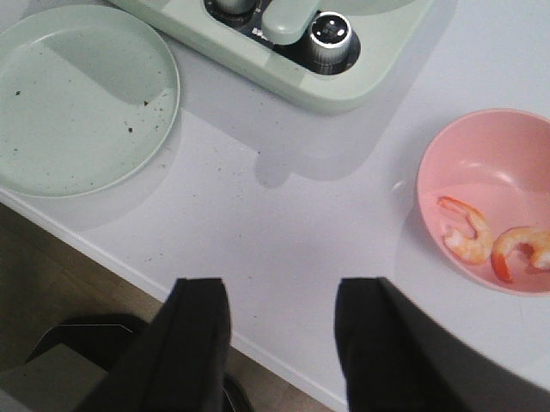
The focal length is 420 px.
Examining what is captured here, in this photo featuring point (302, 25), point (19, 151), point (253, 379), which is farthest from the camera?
point (253, 379)

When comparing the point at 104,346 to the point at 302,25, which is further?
the point at 104,346

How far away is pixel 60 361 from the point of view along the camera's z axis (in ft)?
2.630

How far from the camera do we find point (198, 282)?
10.4 cm

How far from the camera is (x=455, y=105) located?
37.5cm

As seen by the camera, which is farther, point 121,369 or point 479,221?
point 479,221

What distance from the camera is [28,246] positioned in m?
1.101

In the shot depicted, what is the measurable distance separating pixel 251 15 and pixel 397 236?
0.681 ft

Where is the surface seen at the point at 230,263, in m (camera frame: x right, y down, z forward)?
(-0.037, 0.052, 0.329)

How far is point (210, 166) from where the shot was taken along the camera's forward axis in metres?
0.355

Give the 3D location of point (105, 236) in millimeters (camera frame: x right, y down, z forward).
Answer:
(-137, 31, 335)

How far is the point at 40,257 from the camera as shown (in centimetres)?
109.3

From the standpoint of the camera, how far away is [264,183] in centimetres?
35.1

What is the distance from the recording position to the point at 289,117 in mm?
370

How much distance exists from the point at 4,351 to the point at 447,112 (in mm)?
1128

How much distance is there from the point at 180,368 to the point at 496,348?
1.000 feet

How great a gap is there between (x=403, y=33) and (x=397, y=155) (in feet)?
0.316

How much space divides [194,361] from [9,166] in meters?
0.346

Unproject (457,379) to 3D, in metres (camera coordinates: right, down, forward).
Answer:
(0.029, 0.029, 0.068)

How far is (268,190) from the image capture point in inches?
13.72

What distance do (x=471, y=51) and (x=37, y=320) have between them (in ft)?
3.608

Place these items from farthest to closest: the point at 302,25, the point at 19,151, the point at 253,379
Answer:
the point at 253,379 > the point at 19,151 > the point at 302,25

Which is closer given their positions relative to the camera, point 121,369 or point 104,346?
point 121,369
